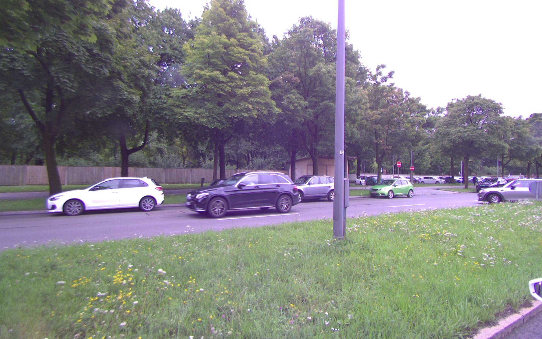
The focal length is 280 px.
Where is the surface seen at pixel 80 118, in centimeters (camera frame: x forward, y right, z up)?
(1890, -1308, 344)

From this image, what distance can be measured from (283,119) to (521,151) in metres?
32.2

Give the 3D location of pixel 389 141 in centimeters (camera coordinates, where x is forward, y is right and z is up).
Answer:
(2531, 1056, 261)

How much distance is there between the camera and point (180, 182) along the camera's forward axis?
27437 mm

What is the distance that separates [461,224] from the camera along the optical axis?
6.97m

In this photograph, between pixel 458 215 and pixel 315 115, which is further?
pixel 315 115

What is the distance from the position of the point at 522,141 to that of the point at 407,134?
2523cm

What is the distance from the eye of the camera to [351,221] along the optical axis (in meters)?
7.07

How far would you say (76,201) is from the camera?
10806 millimetres

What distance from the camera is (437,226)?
625 cm

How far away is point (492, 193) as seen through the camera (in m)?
15.6

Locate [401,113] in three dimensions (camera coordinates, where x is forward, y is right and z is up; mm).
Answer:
(24530, 11362, 4896)

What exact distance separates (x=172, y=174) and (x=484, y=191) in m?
29.8

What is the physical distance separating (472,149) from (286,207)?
32.0 metres

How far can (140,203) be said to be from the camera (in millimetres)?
11982

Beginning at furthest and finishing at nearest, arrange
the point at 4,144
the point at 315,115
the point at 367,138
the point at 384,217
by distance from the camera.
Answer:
1. the point at 4,144
2. the point at 367,138
3. the point at 315,115
4. the point at 384,217

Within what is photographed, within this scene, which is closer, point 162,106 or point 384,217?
point 384,217

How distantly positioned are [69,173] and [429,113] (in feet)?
164

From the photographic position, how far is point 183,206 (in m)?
13.1

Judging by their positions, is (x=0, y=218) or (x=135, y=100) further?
(x=135, y=100)

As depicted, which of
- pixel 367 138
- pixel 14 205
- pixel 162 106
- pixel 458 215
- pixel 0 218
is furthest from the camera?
pixel 367 138

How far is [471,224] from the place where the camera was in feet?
22.3

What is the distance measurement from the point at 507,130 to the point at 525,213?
121 ft
